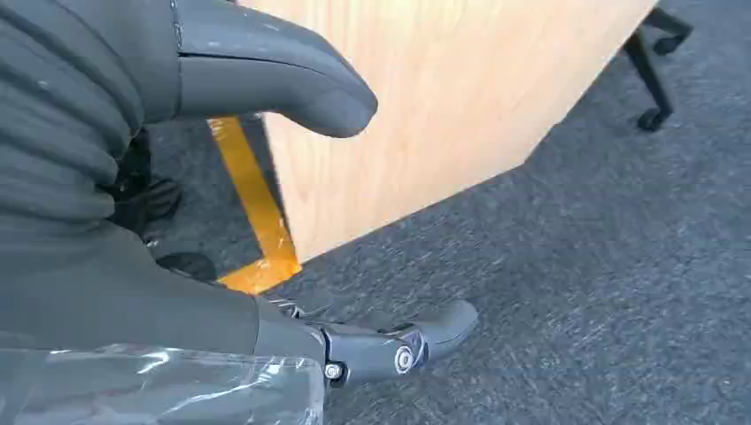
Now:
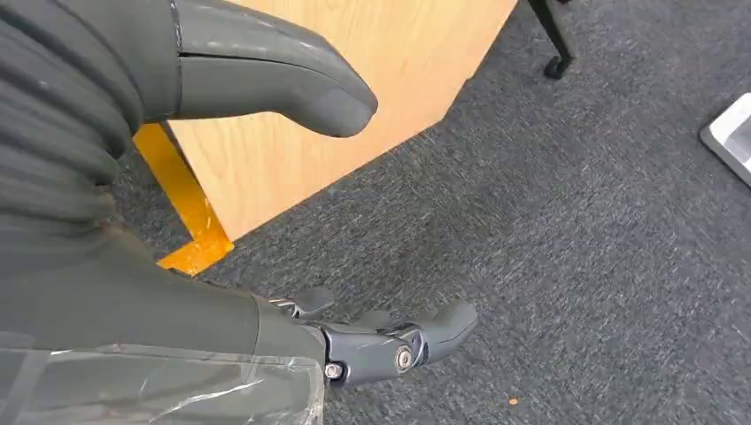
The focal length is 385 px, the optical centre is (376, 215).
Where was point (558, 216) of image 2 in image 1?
[647, 279]
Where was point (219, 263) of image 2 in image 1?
[285, 283]
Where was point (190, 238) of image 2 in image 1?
[262, 256]
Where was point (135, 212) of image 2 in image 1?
[214, 224]
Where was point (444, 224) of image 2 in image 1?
[516, 272]
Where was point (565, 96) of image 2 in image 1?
[661, 150]
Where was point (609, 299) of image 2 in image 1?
[712, 384]
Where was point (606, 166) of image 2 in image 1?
[708, 230]
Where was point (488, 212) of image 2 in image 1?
[567, 266]
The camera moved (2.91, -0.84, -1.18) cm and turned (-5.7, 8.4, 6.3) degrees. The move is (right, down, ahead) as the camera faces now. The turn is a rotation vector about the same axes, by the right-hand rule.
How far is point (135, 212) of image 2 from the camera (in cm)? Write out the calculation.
Match in image 1: (214, 224)
Lens distortion: small
With the camera's turn undone = (214, 224) rotated by (5.7, -8.4, -6.3) degrees = (143, 207)
Parallax in x = 143 − 135 = 8 px, too small to triangulate
Depth by eye ≈ 71.9 cm
